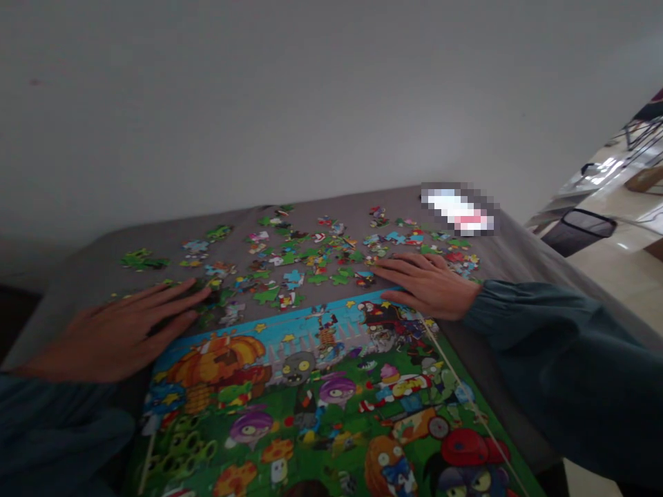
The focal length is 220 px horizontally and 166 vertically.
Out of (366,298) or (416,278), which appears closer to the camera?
(416,278)

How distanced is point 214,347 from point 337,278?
0.542 ft

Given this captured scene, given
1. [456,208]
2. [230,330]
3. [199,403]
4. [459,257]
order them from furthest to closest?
[456,208] > [459,257] > [230,330] > [199,403]

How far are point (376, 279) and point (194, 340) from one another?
22.7 centimetres

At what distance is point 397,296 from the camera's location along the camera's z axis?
0.864 ft

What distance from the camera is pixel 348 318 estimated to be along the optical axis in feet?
0.900

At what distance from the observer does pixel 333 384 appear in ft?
0.735

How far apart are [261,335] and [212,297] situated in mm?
102

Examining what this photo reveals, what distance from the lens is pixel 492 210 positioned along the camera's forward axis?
0.362 metres

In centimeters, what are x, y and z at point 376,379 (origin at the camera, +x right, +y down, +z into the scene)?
(4.6, 17.8, 22.0)

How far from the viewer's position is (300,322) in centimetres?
28.2

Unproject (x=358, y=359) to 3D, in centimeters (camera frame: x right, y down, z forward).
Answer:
(3.1, 16.0, 23.8)

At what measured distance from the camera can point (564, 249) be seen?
923 mm

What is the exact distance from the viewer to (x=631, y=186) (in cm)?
131.7

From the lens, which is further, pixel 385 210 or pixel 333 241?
pixel 385 210

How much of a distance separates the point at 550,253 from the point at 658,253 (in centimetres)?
161.4

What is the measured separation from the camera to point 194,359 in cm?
27.0

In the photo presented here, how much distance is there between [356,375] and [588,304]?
0.805 ft

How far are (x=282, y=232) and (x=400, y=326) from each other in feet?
0.886

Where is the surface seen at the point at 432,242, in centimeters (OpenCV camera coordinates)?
(16.9, -1.5, 34.3)

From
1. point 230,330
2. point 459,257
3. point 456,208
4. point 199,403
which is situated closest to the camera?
point 199,403

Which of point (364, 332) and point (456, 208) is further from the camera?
point (456, 208)

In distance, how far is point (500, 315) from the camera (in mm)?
186
